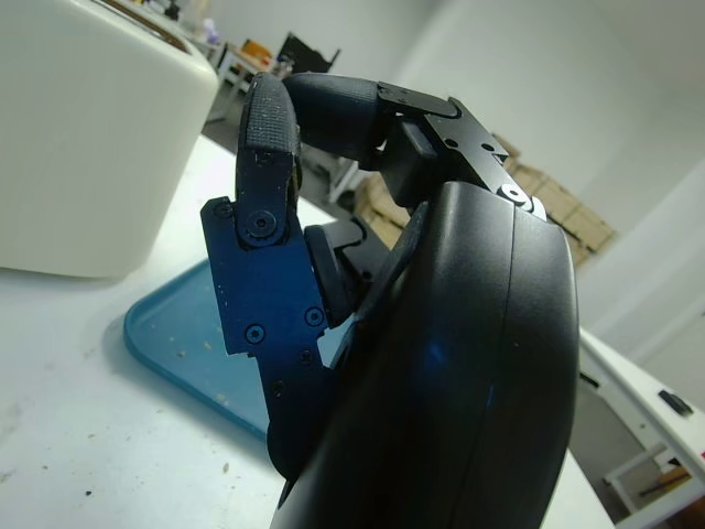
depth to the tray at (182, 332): 22.1 centimeters
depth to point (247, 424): 20.1 centimeters
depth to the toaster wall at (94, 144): 18.3 centimeters
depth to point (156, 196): 22.3 centimeters
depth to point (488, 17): 274.2 centimeters
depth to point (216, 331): 23.8 centimeters
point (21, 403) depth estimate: 14.9 centimeters
